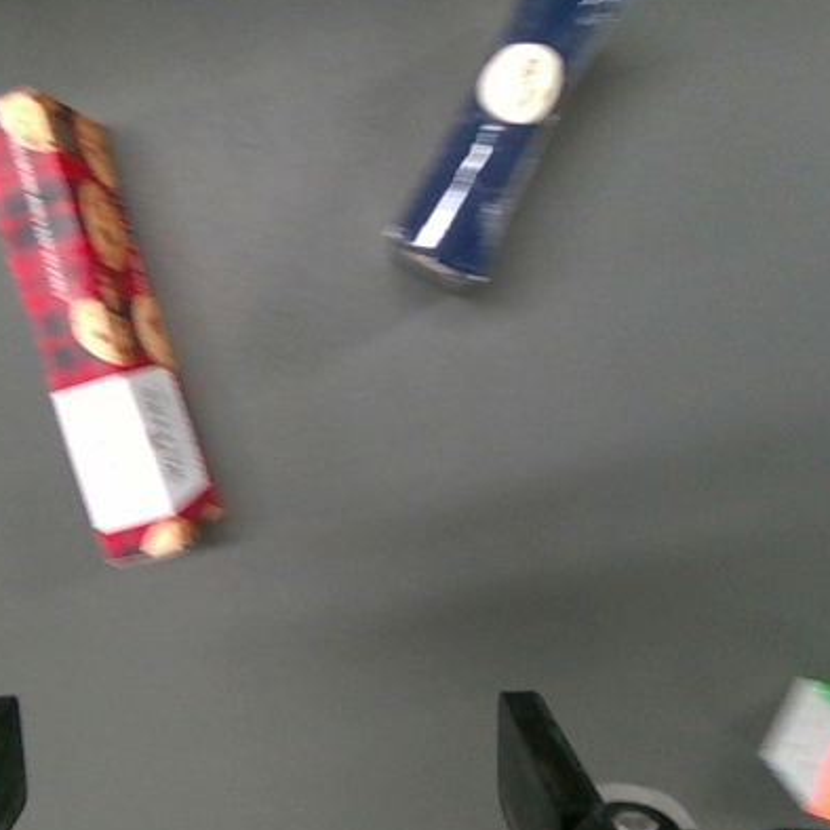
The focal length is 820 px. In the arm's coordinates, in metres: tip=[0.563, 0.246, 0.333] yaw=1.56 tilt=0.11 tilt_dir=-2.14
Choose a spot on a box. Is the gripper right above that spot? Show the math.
Box: pixel (91, 331)
Where the gripper would land: (341, 463)
Offset right in the image ≈ -0.122 m
Offset up in the image ≈ 0.078 m
Image right, in the arm's axes = (cos(yaw), sin(yaw)) = (cos(1.56), sin(1.56)) = (0.011, 1.000)
Image up, in the arm's axes = (-sin(yaw), cos(yaw)) = (-1.000, 0.011)
Move = offset right × image right + offset up × image up = -0.122 × (0.011, 1.000) + 0.078 × (-1.000, 0.011) = (-0.079, -0.121) m
New position = tip + move = (0.563, 0.246) + (-0.079, -0.121) = (0.484, 0.125) m
Distance to move = √((-0.079)² + (-0.121)²) = 0.145 m
Lined up (within 0.02 m)? 0.145 ≥ 0.02, so no
